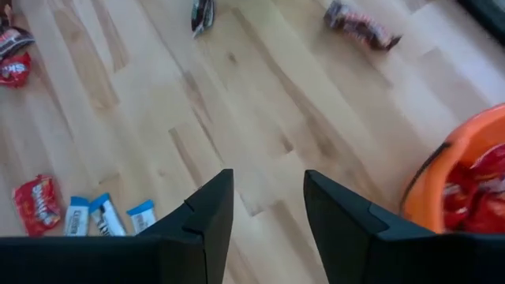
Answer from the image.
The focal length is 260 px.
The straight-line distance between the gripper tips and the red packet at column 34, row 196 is 15.5 inches.
